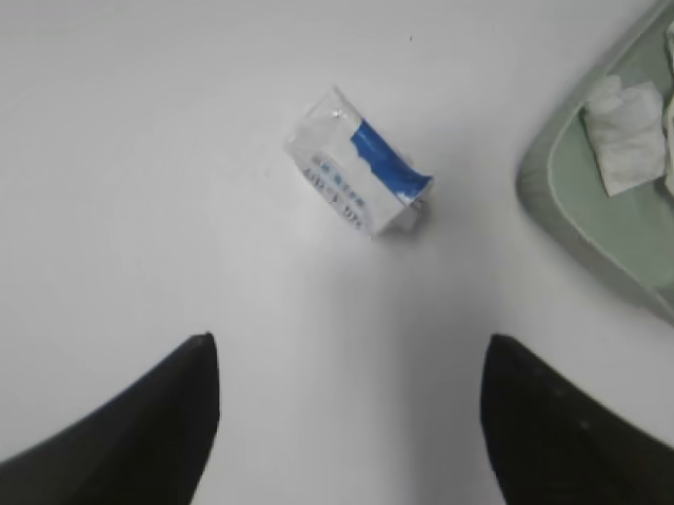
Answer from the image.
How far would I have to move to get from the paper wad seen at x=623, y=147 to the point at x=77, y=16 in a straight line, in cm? 35.9 cm
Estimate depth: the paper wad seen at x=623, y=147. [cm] 30.7 cm
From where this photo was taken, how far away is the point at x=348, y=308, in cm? 34.1 cm
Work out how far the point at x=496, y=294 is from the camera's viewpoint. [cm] 33.6 cm
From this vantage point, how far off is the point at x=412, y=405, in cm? 33.9 cm
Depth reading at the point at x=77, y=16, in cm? 34.9 cm
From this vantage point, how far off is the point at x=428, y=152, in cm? 33.7 cm
